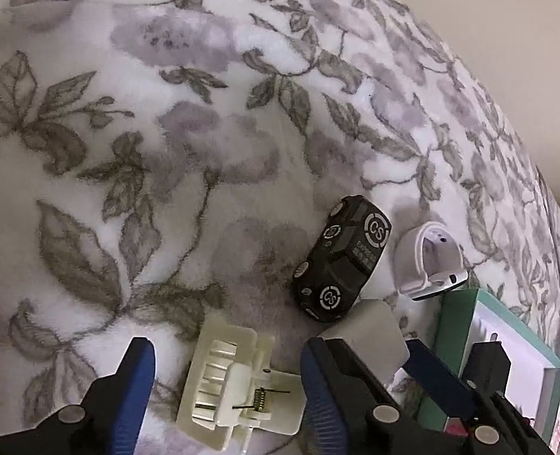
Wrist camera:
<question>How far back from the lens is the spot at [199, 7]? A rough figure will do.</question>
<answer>About 20 centimetres</answer>
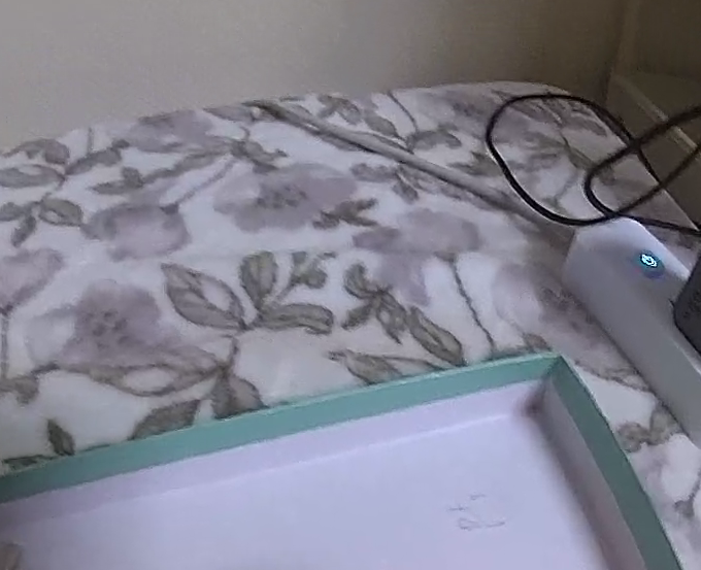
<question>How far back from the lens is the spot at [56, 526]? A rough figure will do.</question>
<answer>About 19 centimetres</answer>
